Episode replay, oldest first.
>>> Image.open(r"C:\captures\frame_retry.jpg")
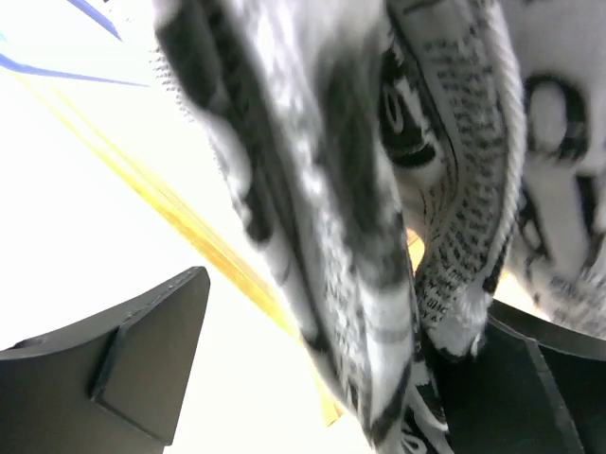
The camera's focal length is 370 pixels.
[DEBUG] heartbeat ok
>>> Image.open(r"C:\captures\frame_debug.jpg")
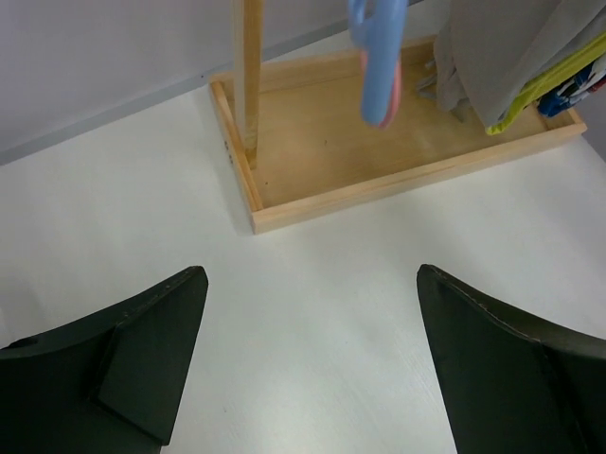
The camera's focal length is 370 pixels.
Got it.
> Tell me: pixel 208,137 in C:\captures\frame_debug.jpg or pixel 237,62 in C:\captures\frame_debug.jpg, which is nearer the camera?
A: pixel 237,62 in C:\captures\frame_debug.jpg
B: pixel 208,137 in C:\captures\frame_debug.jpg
A
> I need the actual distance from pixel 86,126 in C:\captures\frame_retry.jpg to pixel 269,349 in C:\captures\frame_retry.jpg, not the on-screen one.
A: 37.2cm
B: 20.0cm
A
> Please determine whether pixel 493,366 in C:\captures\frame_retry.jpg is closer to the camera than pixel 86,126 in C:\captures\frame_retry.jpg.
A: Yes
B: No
A
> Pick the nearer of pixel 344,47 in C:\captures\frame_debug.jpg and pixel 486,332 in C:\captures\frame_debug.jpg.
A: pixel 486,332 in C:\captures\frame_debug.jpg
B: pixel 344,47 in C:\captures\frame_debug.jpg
A
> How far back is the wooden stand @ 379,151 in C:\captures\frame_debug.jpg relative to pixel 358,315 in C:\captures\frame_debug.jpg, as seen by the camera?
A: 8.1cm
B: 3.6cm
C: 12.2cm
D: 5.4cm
A
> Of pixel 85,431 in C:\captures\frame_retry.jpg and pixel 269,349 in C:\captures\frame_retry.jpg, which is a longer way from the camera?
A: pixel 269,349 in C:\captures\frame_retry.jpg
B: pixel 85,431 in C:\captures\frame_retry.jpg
A
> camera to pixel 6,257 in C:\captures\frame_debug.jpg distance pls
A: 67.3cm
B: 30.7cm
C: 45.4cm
C
